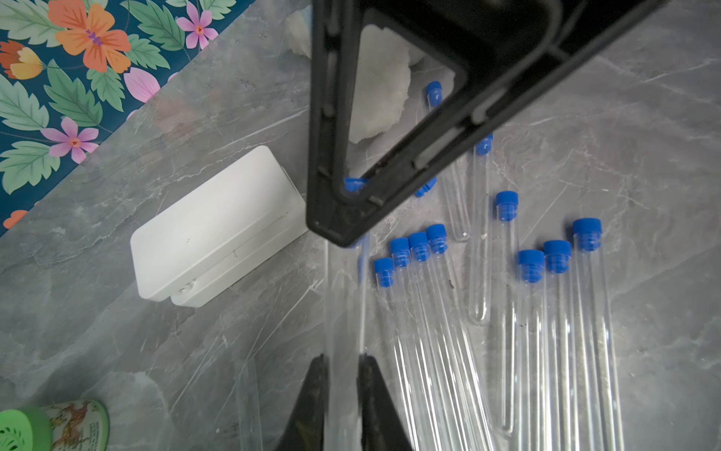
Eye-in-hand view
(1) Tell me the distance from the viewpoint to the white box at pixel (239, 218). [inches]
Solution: About 7.8 inches.
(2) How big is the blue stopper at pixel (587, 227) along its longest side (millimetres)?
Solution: About 23 millimetres.
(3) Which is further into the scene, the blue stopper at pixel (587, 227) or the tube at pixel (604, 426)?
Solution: The blue stopper.
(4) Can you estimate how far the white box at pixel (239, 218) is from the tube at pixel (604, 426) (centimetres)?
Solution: About 27.3 centimetres.
